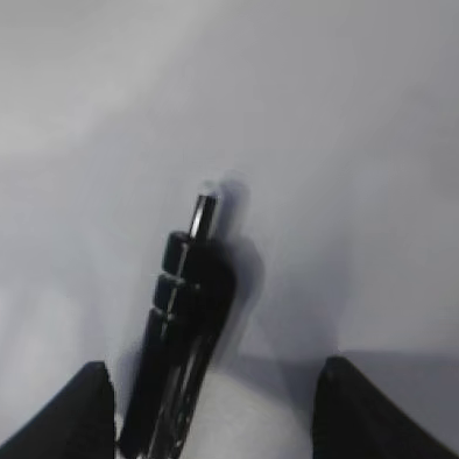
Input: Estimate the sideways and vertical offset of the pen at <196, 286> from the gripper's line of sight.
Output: Left 0.1 inches and up 0.8 inches
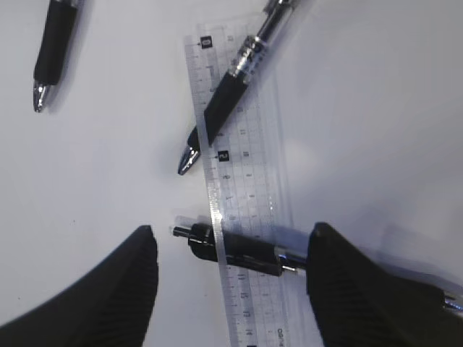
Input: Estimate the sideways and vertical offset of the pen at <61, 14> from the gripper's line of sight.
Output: Left 3.0 inches and up 2.6 inches
